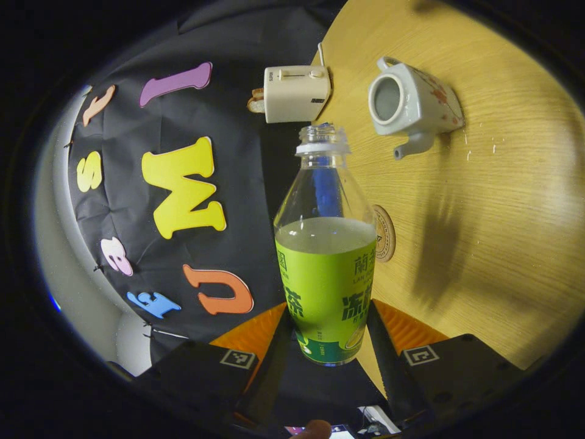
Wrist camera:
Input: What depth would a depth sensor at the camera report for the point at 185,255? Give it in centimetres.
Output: Somewhere near 65.1 centimeters.
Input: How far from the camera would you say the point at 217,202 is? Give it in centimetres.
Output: About 58.9 centimeters from the camera.
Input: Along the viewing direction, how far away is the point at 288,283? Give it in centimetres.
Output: That's 10.0 centimeters.
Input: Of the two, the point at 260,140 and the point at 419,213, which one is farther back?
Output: The point at 260,140 is further.
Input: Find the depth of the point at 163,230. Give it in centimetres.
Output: Roughly 60.1 centimeters.
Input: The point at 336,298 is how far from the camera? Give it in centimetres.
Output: Estimated at 8.7 centimeters.
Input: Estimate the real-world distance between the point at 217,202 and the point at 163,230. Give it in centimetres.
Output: Roughly 25.6 centimeters.
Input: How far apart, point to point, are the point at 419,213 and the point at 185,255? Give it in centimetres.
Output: I'd say 74.1 centimeters.
